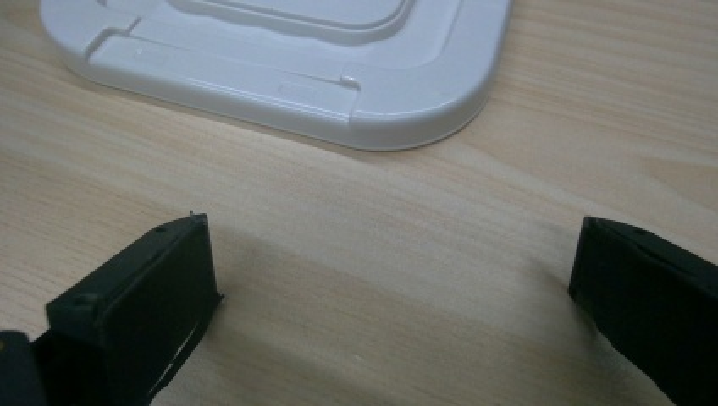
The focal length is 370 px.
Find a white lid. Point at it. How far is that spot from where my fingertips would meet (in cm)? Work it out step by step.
Where the fingertips would meet: at (387, 224), depth ≈ 11.2 cm
White lid: at (363, 73), depth ≈ 11.6 cm
Forward = object depth − fingertip depth = 11.6 − 11.2 = 0.4 cm
Right of the fingertips ≈ -0.7 cm
Down from the fingertips ≈ -4.7 cm
Straight-line distance = √(forward² + right² + down²) = √(0.4² + (-0.7)² + (-4.7)²) = 4.8 cm
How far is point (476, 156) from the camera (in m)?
0.12
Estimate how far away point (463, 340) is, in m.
0.09
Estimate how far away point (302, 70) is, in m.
0.12
